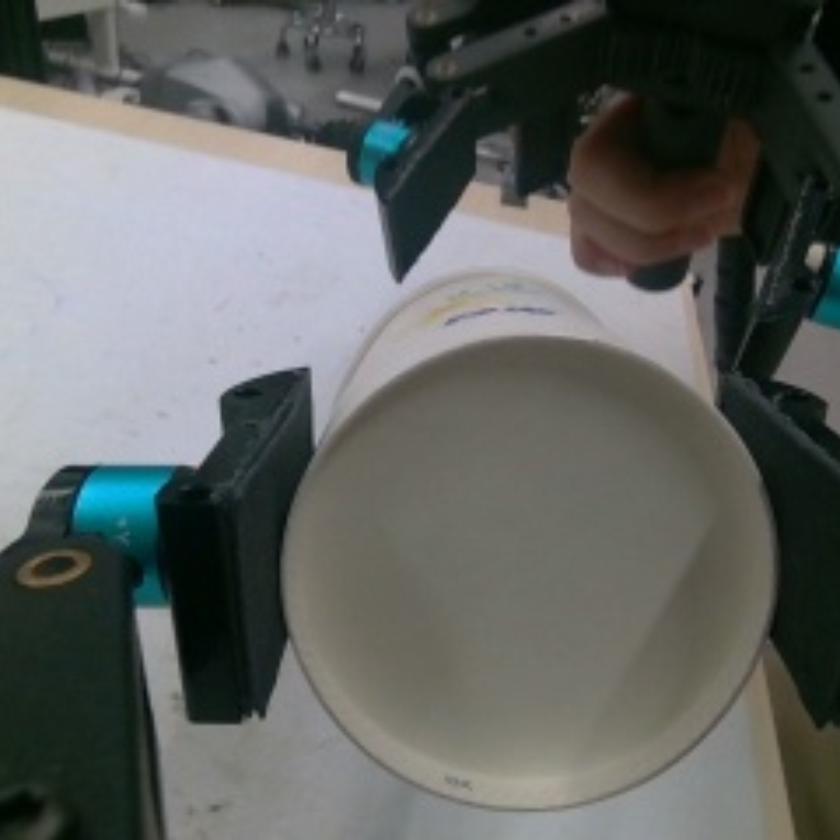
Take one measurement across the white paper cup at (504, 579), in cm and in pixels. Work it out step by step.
Actual span ≈ 5.1 cm
Endpoints: (371, 755), (664, 371)
Span in pixels = √((664 - 371)² + (755 - 371)²) = 483 px
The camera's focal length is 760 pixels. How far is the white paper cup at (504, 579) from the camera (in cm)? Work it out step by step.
Depth = focal length · actual span / span in pixels = 760 · 5.1 / 483 = 8.0 cm
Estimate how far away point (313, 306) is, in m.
0.384
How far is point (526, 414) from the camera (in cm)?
7.5
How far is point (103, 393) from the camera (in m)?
0.305
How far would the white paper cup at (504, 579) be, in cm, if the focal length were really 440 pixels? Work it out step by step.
Depth = focal length · actual span / span in pixels = 440 · 5.1 / 483 = 4.6 cm
